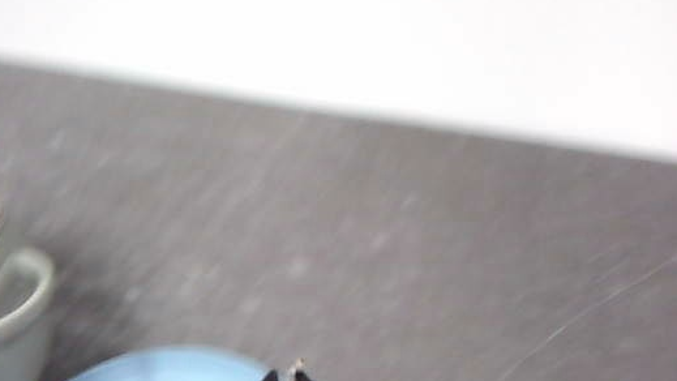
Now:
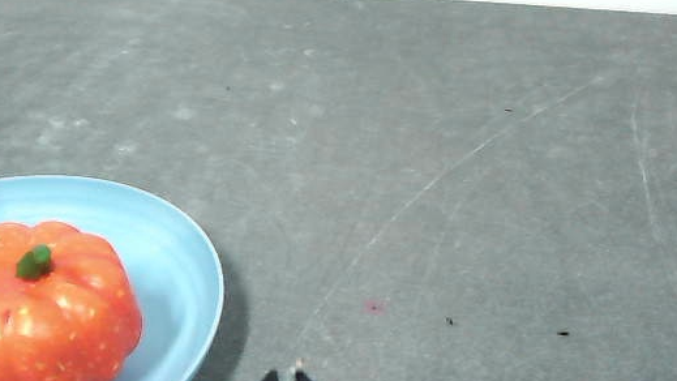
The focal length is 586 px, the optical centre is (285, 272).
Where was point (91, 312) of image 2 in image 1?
out of view
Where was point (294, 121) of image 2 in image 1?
[392, 284]
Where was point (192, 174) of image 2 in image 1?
[304, 338]
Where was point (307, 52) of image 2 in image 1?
[407, 201]
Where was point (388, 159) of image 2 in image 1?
[475, 338]
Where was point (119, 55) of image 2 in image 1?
[244, 195]
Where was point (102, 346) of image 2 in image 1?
out of view
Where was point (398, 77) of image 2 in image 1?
[490, 238]
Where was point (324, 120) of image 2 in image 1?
[420, 286]
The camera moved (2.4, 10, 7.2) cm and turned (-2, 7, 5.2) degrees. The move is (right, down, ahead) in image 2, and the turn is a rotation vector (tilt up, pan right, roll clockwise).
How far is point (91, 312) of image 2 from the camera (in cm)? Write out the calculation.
Same point in image 1: out of view, so can't triangulate
Depth ≈ 21.5 cm
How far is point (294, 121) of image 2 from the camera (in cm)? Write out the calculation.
Same point in image 1: (392, 284)
Lens distortion: small
With the camera's turn undone = (392, 284) rotated by (2, -7, -5.2) degrees = (319, 257)
Disparity in y = 257 − 121 = 136 px
Pixels from centre = 257 − 272 = -15 px
Depth = (focal length × move down − pixels from centre × move ahead) ÷ disparity = (586 × 10 − (-15) × 7.2) ÷ 136 = (5860 − (-108)) ÷ 136 = 5968 ÷ 136 = 43.9 cm
